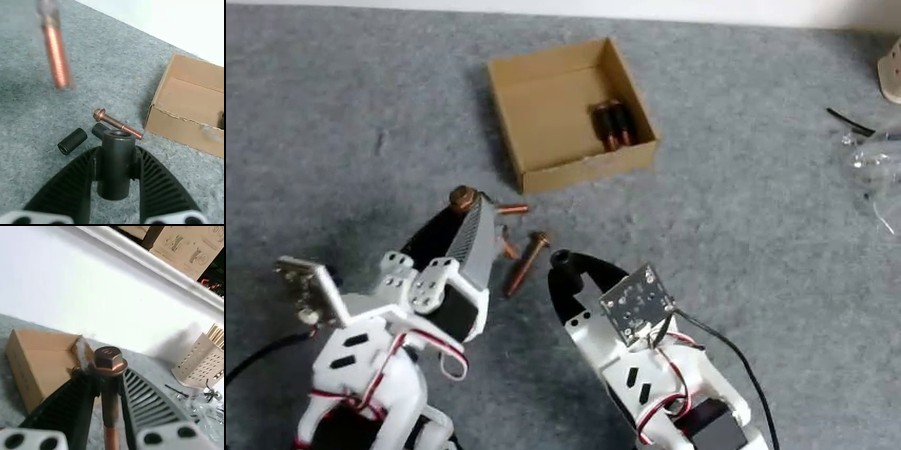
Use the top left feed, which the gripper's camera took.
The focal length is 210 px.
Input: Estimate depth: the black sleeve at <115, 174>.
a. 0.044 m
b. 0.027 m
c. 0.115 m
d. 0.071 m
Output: c
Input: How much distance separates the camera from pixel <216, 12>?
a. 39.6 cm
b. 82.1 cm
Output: a
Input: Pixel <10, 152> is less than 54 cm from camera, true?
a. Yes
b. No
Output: a
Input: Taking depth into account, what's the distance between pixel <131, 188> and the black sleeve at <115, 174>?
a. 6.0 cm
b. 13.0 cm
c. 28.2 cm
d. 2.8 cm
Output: b
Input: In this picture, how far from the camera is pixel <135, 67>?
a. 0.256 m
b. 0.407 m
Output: b
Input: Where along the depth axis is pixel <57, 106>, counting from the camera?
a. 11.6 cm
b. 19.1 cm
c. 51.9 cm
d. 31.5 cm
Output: d
